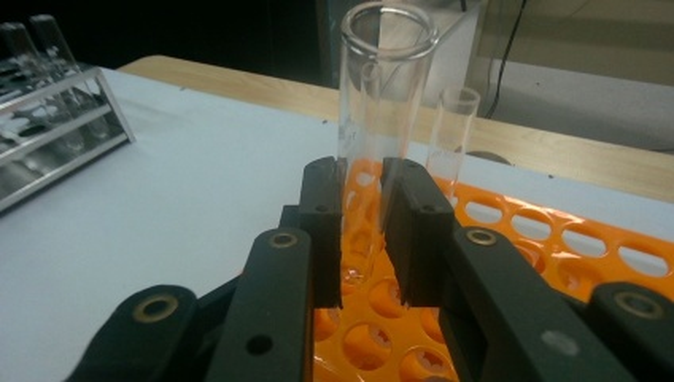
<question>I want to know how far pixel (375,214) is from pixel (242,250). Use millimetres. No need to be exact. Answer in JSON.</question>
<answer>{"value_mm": 160}</answer>
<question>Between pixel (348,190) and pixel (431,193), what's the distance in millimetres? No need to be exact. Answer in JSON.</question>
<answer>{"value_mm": 20}</answer>
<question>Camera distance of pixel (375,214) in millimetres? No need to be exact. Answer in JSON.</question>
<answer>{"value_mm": 88}</answer>
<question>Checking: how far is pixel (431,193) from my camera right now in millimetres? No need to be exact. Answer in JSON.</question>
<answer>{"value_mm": 84}</answer>
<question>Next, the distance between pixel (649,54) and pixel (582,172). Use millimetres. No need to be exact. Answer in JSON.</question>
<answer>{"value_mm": 1163}</answer>
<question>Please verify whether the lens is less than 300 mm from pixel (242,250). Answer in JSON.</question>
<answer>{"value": true}</answer>
